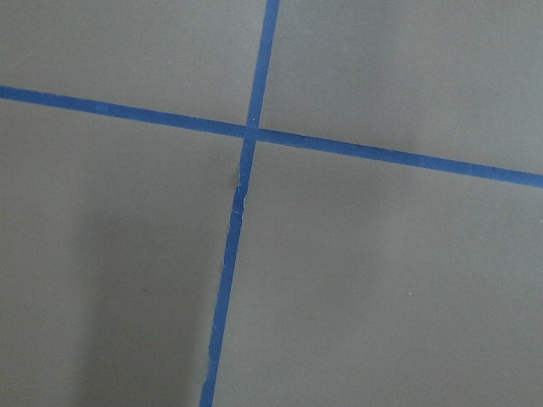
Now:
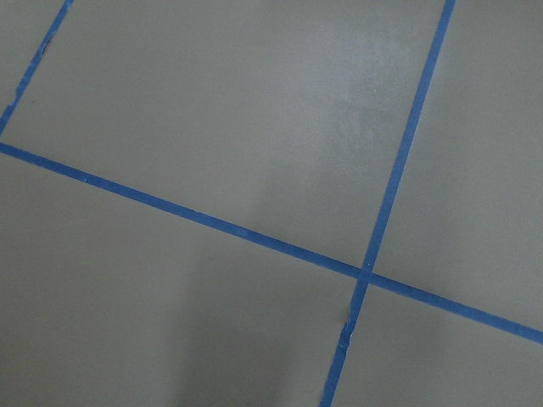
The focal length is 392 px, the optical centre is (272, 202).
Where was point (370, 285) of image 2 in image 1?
[258, 142]
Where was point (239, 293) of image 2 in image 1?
[113, 177]
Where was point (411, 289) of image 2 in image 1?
[303, 139]
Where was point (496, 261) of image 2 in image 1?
[392, 92]
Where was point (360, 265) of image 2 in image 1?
[244, 123]
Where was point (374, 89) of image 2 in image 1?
out of view
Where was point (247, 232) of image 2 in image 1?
[108, 107]
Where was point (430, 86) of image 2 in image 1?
out of view
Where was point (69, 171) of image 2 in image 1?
out of view
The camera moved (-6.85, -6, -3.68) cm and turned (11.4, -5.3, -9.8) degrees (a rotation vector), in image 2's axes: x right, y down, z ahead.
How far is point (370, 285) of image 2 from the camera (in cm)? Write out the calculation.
Same point in image 1: (258, 142)
Lens distortion: small
Corrected for the turn = (258, 142) rotated by (-11.4, 5.3, 9.8) degrees = (298, 222)
Shift in x = 298 − 370 = -72 px
Pixels from centre = 298 − 272 = 26 px
Depth = (focal length × move right − pixels from centre × move ahead) / shift = (392 × (-6.85) − 26 × (-3.68)) / (-72) = (-2685.2 − (-95.68)) / (-72) = -2589.52 / (-72) = 36.0 cm
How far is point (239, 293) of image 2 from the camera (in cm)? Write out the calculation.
Same point in image 1: (113, 177)
Lens distortion: small
Corrected for the turn = (113, 177) rotated by (-11.4, 5.3, 9.8) degrees = (153, 232)
Shift in x = 153 − 239 = -86 px
Pixels from centre = 153 − 272 = -119 px
Depth = (focal length × move right − pixels from centre × move ahead) / shift = (392 × (-6.85) − (-119) × (-3.68)) / (-86) = (-2685.2 − 437.92) / (-86) = -3123.12 / (-86) = 36.3 cm
